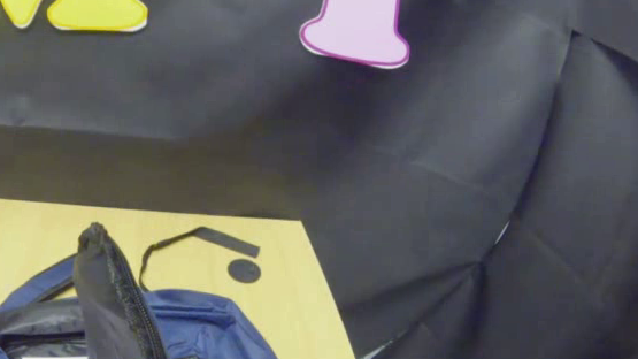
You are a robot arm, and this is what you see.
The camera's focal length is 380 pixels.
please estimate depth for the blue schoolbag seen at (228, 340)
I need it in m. 0.425 m.
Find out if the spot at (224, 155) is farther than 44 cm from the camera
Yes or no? Yes.
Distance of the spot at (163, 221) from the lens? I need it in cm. 65.1 cm.
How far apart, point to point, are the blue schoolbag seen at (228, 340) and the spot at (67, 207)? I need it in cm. 43.6 cm.
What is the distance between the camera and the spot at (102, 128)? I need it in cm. 52.3 cm.
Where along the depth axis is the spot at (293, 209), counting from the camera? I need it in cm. 74.5 cm.
